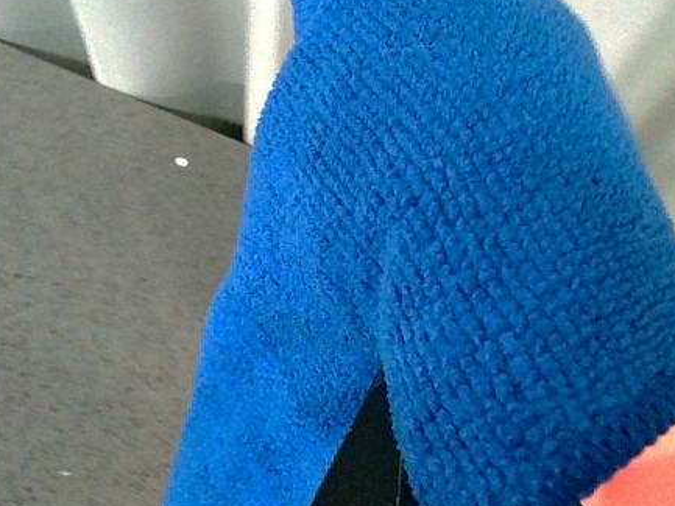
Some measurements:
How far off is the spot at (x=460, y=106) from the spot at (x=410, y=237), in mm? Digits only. 19
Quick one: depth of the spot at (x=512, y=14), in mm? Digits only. 87
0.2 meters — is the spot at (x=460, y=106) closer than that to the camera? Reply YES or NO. YES
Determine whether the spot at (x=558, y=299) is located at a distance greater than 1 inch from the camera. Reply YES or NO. YES
